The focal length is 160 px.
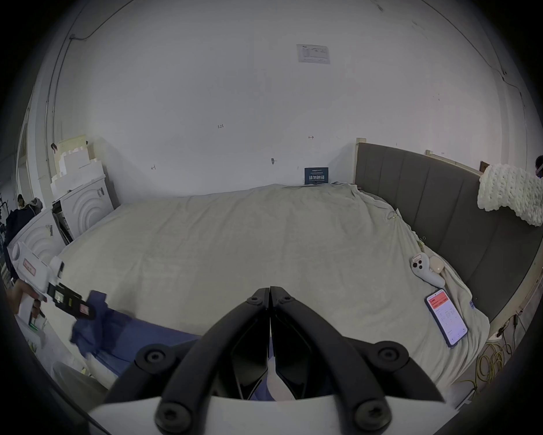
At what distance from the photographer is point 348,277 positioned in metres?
0.39

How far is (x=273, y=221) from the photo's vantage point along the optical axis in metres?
0.68

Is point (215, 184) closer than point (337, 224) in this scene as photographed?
No

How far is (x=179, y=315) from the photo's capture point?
0.32 m

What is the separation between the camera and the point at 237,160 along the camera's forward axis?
3.626 feet

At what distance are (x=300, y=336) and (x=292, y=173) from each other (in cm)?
115.8

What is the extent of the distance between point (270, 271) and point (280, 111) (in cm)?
99.5

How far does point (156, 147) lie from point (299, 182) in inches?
46.00

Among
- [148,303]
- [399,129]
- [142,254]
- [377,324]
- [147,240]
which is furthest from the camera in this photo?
[399,129]

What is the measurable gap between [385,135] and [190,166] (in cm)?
153.4

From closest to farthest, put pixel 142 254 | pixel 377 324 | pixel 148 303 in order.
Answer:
pixel 377 324 < pixel 148 303 < pixel 142 254

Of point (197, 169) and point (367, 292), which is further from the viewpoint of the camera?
point (197, 169)

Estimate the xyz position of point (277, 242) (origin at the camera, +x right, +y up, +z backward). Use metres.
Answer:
(0.019, -0.086, -0.555)

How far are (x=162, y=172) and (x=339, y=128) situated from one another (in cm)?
140.1

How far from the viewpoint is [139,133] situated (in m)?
0.95

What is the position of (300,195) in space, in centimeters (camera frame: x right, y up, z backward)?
(16.3, 12.6, -92.2)

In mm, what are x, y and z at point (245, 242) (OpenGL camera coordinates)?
(-92, -87, -573)

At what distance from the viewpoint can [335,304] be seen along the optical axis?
0.33 meters

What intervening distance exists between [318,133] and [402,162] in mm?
639

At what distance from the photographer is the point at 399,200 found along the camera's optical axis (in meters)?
0.58

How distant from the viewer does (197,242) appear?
0.59m

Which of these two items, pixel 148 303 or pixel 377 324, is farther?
pixel 148 303

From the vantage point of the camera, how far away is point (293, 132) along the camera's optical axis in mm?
1018
